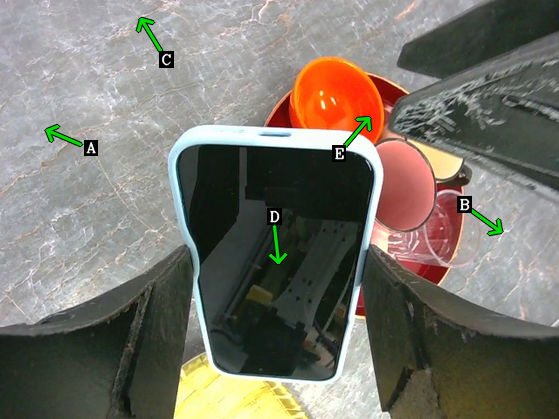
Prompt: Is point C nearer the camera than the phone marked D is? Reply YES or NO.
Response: NO

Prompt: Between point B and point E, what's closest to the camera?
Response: Point E is nearer.

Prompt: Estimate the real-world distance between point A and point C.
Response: I get 15.3 cm.

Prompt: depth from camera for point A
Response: Roughly 31.5 cm from the viewpoint.

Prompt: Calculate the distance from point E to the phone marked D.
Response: approx 30.0 cm

